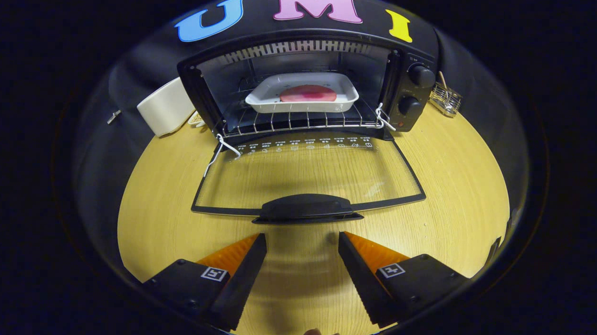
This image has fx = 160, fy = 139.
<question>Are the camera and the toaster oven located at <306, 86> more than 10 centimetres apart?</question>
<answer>Yes</answer>
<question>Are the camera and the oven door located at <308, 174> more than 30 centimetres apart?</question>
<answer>No</answer>
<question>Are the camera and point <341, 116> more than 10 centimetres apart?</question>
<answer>Yes</answer>
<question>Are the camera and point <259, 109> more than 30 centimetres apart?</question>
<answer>No</answer>
